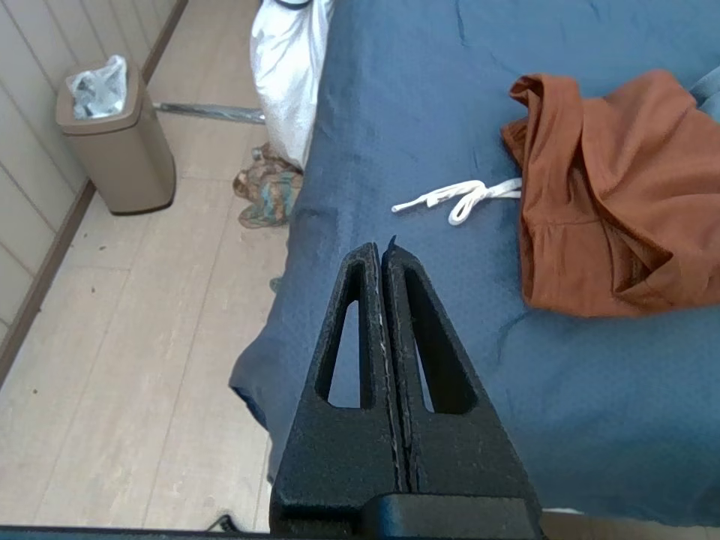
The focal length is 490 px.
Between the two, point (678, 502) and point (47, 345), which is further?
point (47, 345)

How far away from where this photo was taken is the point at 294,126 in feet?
3.664

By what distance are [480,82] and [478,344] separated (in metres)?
0.369

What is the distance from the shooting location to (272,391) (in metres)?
0.505

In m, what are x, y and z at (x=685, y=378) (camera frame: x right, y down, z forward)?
(0.298, 0.100, 0.462)

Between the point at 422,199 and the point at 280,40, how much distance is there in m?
0.646

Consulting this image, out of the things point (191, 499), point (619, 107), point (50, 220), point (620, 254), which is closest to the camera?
point (620, 254)

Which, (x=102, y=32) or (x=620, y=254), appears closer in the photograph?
(x=620, y=254)

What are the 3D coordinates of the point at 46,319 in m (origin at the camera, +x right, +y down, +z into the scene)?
(-0.736, 0.117, 1.110)

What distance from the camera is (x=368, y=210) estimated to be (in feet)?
1.750

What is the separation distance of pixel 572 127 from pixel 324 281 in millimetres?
295

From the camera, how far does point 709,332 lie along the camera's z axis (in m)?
0.474

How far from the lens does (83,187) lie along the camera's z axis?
1.259 metres

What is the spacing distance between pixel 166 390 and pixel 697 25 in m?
1.120

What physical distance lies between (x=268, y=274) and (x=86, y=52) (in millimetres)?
751

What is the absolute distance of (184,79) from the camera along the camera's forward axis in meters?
1.544

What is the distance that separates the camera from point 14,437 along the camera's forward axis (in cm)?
97.8

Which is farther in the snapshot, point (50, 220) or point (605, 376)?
point (50, 220)

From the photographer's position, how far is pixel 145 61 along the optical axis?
1.519 meters

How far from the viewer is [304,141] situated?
3.806 ft

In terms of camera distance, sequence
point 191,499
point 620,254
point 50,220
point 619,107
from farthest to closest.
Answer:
1. point 50,220
2. point 191,499
3. point 619,107
4. point 620,254

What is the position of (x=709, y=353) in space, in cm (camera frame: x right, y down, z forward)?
(32.4, 7.8, 46.8)

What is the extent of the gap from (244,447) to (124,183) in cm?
70.6
